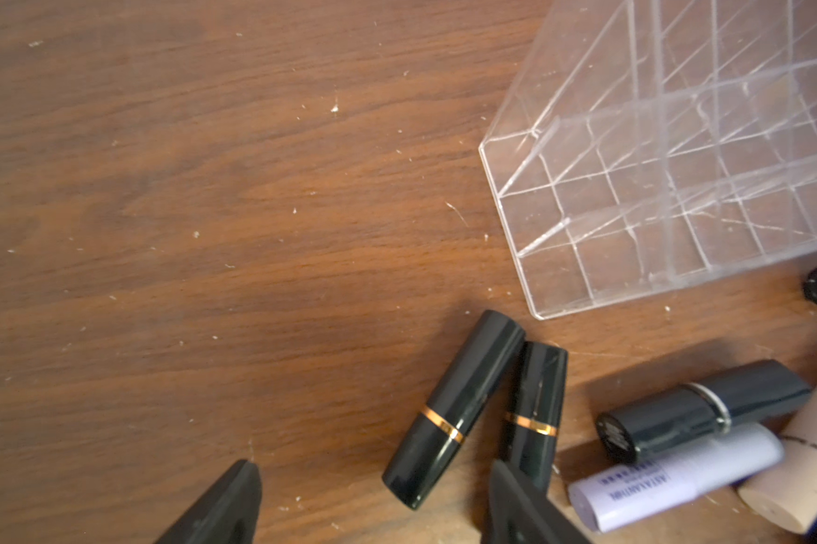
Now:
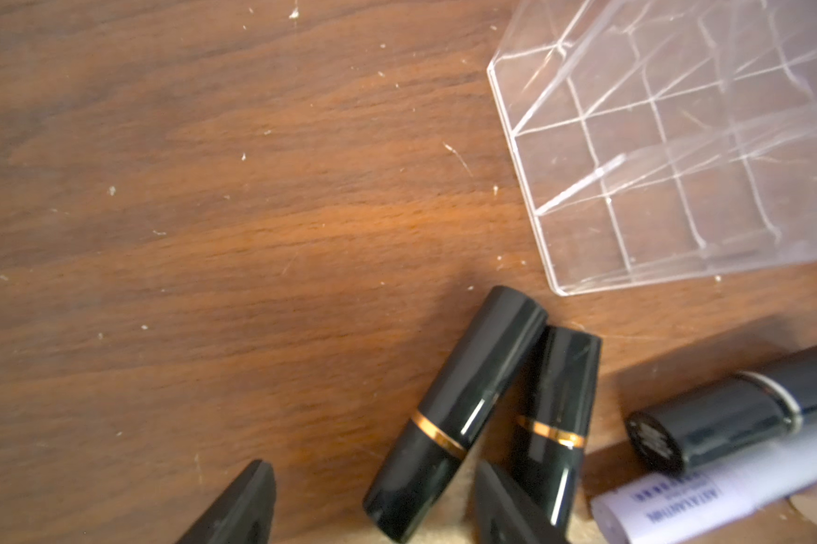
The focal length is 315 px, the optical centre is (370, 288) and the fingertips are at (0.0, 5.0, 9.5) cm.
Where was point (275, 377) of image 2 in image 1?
[314, 379]
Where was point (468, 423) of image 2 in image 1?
[463, 418]
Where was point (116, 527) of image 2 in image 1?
[184, 496]
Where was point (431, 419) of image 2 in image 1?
[436, 413]
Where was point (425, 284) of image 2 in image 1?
[431, 308]
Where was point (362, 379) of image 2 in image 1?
[382, 382]
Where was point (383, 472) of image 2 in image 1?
[396, 459]
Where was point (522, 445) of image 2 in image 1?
[509, 435]
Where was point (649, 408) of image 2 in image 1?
[612, 410]
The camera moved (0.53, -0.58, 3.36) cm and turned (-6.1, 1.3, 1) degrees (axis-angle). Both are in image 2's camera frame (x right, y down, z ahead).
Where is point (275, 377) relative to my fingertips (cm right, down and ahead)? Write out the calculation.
Same point in image 1: (314, 379)
Lens distortion: small
Without the rotation = (314, 379) rotated by (6.1, -1.3, -1) degrees = (309, 345)
Parallax in x = 309 - 275 = 34 px
Pixels from centre = 309 - 370 = -61 px
Depth = (focal length * move right - pixels from centre * move ahead) / parallax = (315 * 0.53 - (-61) * 3.36) / 34 = (166.95 - (-204.96)) / 34 = 371.91 / 34 = 10.9 cm
Right of the camera ~ -3.3 cm
Down from the camera ~ 2.9 cm
From the fingertips = (right, down, depth) - fingertips = (-3.3, 2.9, 10.9) - (0.0, 5.0, 9.5) = (-3.3, -2.1, 1.4) cm
Between the fingers? no
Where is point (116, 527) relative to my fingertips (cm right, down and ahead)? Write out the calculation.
Same point in image 1: (184, 496)
Lens distortion: small
Without the rotation = (184, 496) rotated by (6.1, -1.3, -1) degrees = (189, 456)
Parallax in x = 189 - 116 = 73 px
Pixels from centre = 189 - 370 = -181 px
Depth = (focal length * move right - pixels from centre * move ahead) / parallax = (315 * 0.53 - (-181) * 3.36) / 73 = (166.95 - (-608.16)) / 73 = 775.11 / 73 = 10.6 cm
Right of the camera ~ -8.6 cm
Down from the camera ~ 7.5 cm
From the fingertips = (right, down, depth) - fingertips = (-8.6, 7.5, 10.6) - (0.0, 5.0, 9.5) = (-8.6, 2.5, 1.1) cm
Between the fingers? no
